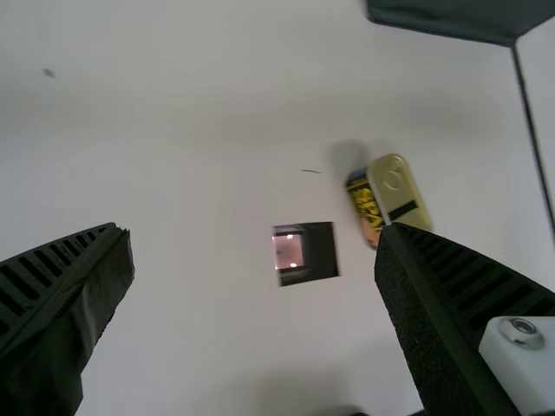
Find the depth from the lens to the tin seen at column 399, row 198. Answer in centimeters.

~34.5 cm.

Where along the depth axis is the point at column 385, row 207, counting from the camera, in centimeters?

~34.1 cm.

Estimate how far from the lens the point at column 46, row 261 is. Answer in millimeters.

~90 mm.

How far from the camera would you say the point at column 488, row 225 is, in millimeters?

~464 mm.

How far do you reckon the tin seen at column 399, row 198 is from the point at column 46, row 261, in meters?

~0.317 m.

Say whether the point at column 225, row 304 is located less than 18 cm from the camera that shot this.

No.

